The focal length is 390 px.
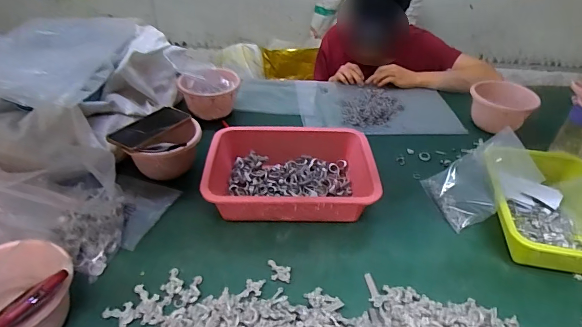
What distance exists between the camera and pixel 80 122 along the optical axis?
0.69m

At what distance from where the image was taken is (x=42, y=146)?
666mm

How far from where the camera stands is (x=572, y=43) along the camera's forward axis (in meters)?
2.04

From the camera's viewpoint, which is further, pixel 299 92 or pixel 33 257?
pixel 299 92

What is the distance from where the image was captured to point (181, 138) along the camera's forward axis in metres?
0.76

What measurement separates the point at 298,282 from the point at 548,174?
0.54 metres

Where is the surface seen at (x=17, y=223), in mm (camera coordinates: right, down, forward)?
(-413, 92, 587)

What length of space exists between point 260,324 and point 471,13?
1.98m

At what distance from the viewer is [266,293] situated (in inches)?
22.42

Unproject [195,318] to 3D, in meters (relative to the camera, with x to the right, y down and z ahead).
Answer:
(-0.127, 0.206, 0.513)

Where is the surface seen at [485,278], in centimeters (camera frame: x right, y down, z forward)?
(29.8, 17.6, 59.3)

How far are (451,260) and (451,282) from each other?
4.3 cm

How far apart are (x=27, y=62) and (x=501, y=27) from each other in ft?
6.87

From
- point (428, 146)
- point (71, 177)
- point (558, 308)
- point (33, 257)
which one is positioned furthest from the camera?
point (428, 146)

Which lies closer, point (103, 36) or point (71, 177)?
point (71, 177)

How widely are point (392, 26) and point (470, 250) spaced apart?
0.80 m

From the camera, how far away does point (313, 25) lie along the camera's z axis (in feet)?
5.69

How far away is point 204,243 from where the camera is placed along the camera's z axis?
2.085 feet

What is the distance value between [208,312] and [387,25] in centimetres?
101.1

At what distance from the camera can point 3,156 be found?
58.0 centimetres

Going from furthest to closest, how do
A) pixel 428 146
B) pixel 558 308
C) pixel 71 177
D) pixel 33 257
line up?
pixel 428 146 → pixel 71 177 → pixel 558 308 → pixel 33 257

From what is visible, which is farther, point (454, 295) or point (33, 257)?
point (454, 295)

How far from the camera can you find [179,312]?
0.53 metres
